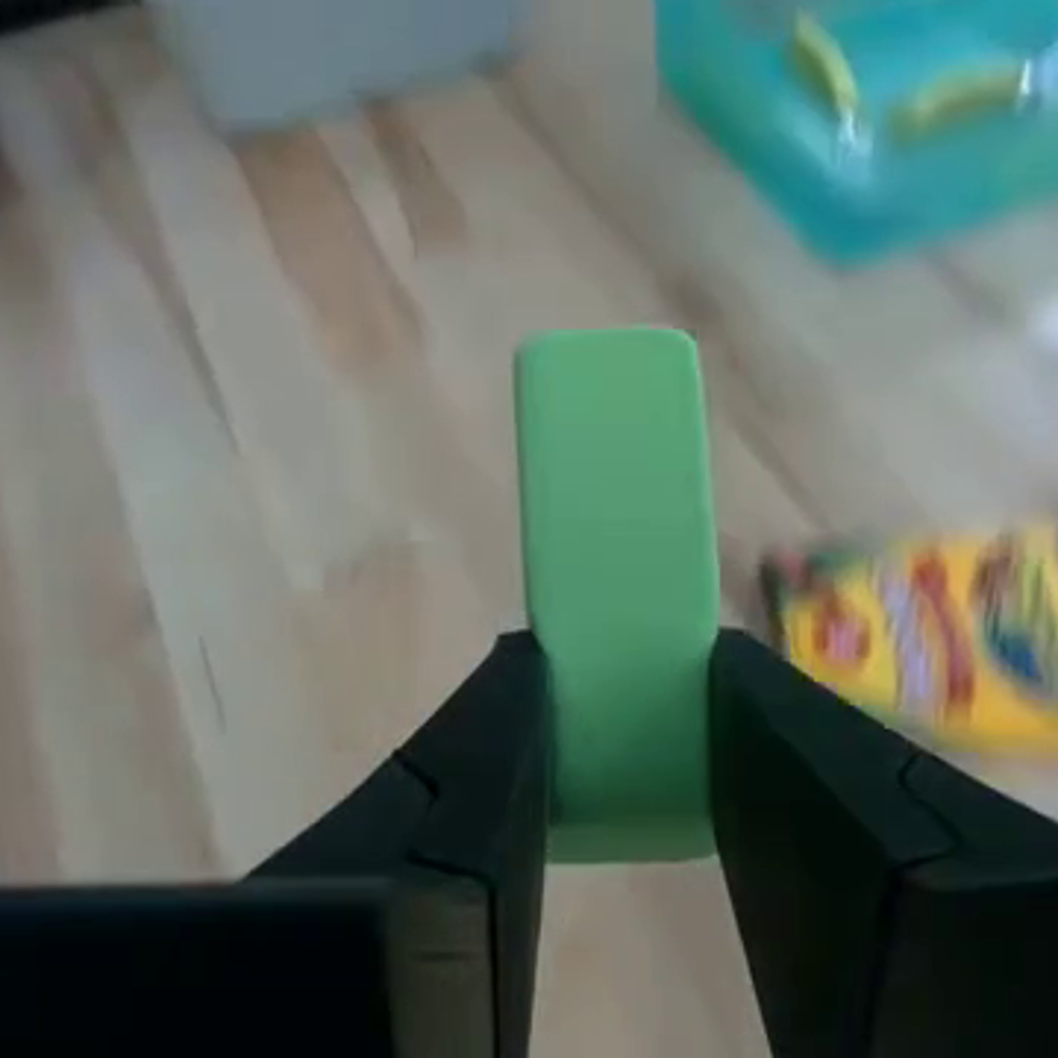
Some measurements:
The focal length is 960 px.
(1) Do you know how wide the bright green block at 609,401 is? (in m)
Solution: 0.020 m
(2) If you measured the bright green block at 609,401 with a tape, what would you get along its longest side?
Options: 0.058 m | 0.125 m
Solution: 0.058 m
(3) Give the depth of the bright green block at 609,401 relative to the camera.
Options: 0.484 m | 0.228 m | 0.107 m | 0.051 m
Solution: 0.107 m
